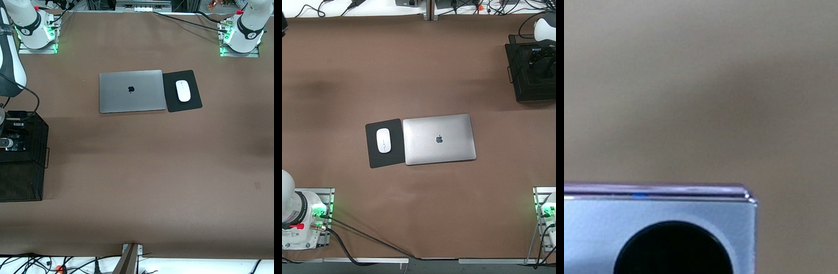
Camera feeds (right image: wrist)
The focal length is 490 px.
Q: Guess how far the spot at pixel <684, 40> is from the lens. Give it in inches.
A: 17.0 in.
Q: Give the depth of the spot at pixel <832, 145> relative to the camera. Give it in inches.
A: 18.3 in.
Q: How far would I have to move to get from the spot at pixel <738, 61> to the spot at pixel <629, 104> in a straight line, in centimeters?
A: 10.8 cm.
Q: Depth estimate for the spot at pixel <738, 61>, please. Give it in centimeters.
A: 43.9 cm.
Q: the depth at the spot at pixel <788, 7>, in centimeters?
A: 42.2 cm.
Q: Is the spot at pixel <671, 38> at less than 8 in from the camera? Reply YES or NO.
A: NO.
